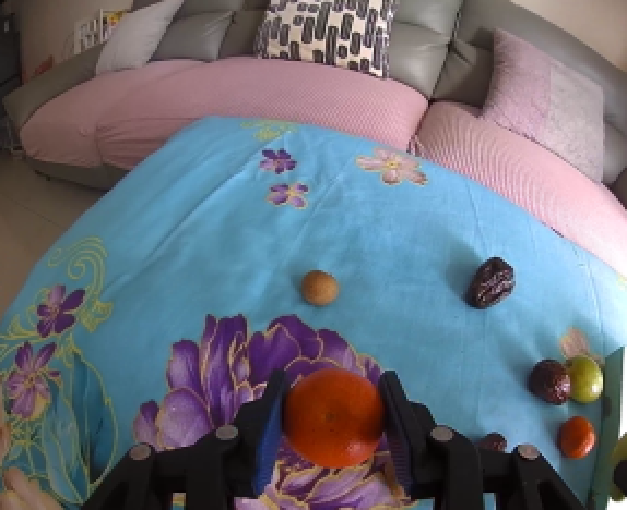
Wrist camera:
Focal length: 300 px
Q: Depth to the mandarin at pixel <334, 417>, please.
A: approx. 86 millimeters
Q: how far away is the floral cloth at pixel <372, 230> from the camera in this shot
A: approx. 266 millimeters
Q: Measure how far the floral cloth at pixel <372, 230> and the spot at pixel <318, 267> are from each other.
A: approx. 69 millimeters
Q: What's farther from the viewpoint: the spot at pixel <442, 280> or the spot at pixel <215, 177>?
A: the spot at pixel <215, 177>
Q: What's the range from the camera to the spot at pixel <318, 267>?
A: approx. 231 millimeters
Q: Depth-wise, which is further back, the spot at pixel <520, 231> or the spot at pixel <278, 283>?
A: the spot at pixel <520, 231>
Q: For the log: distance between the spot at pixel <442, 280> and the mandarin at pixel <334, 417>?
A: approx. 187 millimeters
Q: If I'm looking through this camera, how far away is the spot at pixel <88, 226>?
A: approx. 233 millimeters
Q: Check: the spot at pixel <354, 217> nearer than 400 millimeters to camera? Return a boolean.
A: true
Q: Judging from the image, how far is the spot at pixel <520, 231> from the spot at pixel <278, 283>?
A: approx. 298 millimeters
